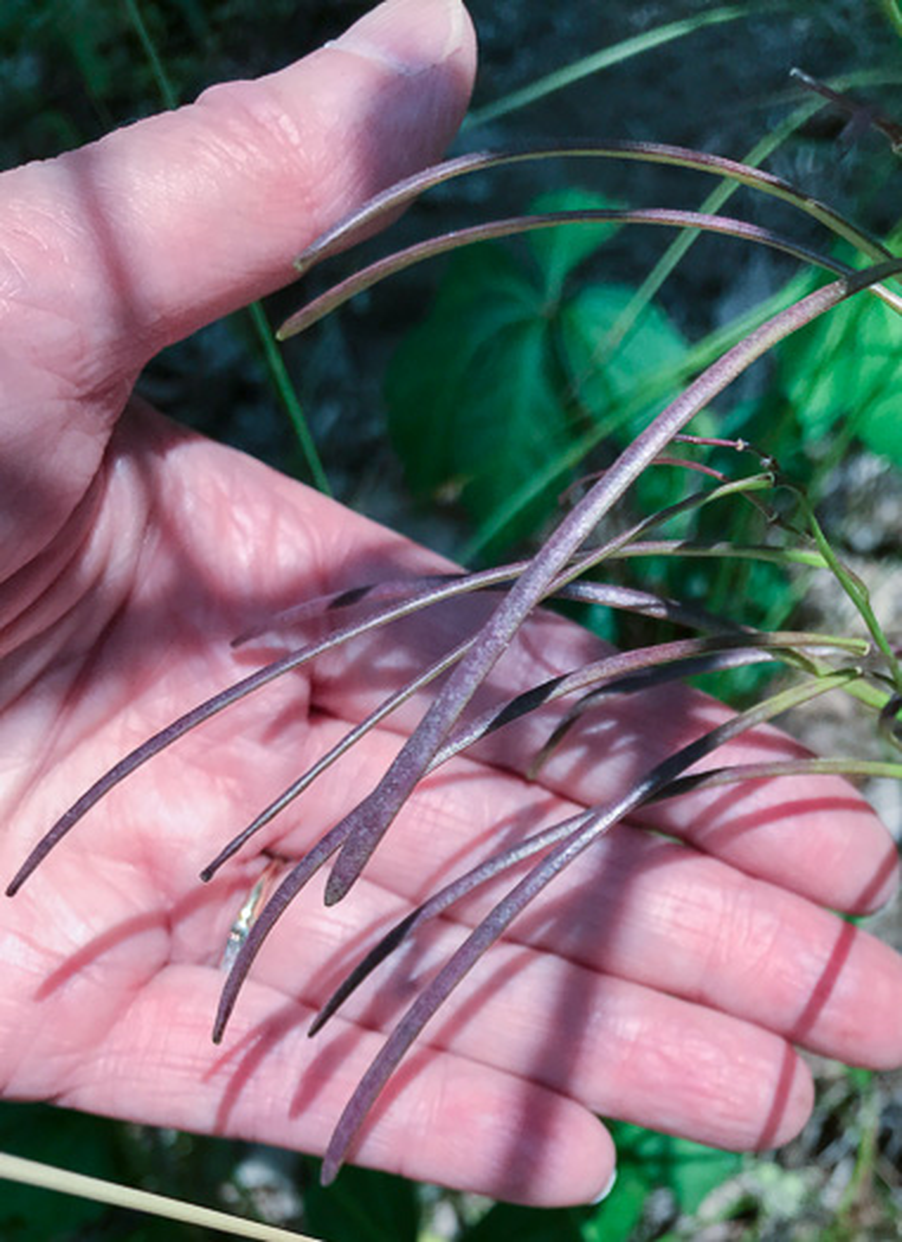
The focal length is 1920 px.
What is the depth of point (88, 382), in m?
0.272
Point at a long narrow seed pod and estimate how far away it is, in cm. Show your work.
Position in the image: (531, 893)
Endpoints: (323, 1162), (853, 670)
Apparent size = sqrt((853 - 323)^2 + (1162 - 670)^2) = 723 px
Real size: about 8.8 cm
Depth = focal length * real size / apparent size = 1920 * 8.8 / 723 = 23.4 cm
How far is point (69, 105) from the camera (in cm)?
38.2
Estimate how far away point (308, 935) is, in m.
0.306
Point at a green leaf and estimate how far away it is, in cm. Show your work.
Position in the image: (477, 386)
Endpoints: (469, 512), (491, 247)
Apparent size = sqrt((491 - 469)^2 + (512 - 247)^2) = 266 px
Real size: about 4.6 cm
Depth = focal length * real size / apparent size = 1920 * 4.6 / 266 = 33.2 cm
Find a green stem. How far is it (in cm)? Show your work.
Position in the image: (851, 587)
Endpoints: (791, 486), (900, 691)
Apparent size = sqrt((900 - 791)^2 + (691 - 486)^2) = 232 px
Real size: about 3.1 cm
Depth = focal length * real size / apparent size = 1920 * 3.1 / 232 = 25.7 cm
